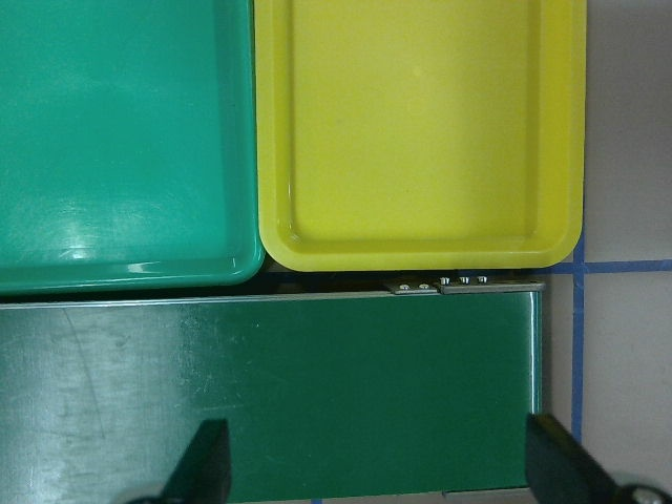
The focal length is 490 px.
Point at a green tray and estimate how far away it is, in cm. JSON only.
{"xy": [129, 163], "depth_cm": 40.4}
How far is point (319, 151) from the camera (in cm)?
41.3
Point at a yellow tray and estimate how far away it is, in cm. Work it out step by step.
Location: (421, 121)
Endpoints: (257, 135), (583, 135)
Size in the image = 583 - 257 = 326 px
True size ≈ 26.4 cm
Distance = focal length · true size / size in the image = 490 · 26.4 / 326 = 39.7 cm
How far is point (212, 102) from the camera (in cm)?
40.5
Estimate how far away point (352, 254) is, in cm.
39.4
